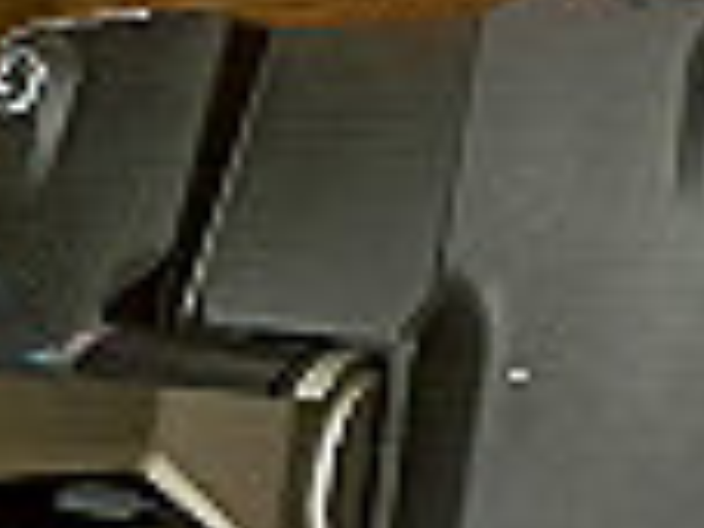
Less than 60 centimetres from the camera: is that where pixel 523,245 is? Yes
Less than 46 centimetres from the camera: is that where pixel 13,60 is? No
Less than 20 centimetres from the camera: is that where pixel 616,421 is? No
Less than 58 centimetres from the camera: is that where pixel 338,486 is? Yes
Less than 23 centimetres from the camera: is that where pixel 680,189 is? No
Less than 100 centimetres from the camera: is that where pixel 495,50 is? Yes
